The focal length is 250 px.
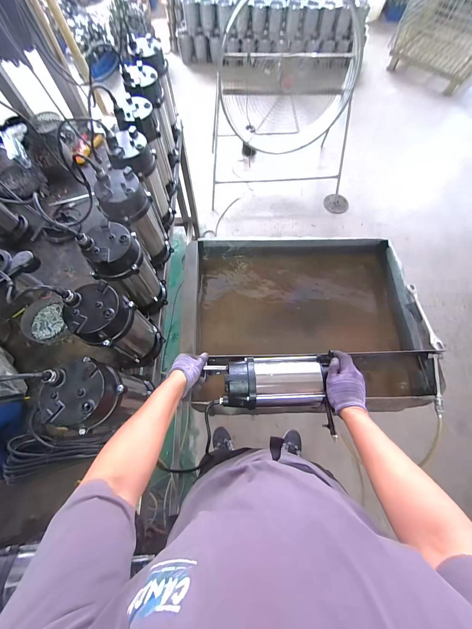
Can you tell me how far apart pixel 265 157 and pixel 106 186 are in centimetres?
222.9

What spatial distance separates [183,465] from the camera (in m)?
1.34

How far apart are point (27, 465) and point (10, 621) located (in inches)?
22.46

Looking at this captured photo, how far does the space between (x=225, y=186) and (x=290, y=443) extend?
192.0 cm

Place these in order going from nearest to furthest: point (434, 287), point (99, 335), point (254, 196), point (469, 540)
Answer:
point (469, 540), point (99, 335), point (434, 287), point (254, 196)

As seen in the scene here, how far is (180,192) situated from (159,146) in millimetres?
800

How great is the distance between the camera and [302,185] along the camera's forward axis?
2219mm

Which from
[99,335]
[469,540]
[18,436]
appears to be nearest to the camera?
[469,540]

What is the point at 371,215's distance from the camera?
2092mm

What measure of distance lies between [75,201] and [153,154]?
0.48 metres

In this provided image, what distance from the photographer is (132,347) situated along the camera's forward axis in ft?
2.20

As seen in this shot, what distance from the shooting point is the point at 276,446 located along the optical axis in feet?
1.59

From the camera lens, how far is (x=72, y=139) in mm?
1081

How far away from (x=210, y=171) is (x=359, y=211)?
50.38 inches

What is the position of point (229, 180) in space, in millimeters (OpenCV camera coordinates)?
(-52, -1128, 2115)

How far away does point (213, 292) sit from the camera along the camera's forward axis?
0.94 m

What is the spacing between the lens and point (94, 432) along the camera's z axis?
0.65 m

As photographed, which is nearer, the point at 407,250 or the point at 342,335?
the point at 342,335

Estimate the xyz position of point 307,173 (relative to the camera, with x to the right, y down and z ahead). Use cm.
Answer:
(69.1, -136.3, 242.6)

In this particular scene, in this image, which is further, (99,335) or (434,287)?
(434,287)

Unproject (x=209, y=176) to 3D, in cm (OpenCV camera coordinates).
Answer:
(-21.1, -111.1, 202.6)

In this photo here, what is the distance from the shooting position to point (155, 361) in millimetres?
748

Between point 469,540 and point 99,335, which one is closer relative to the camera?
point 469,540
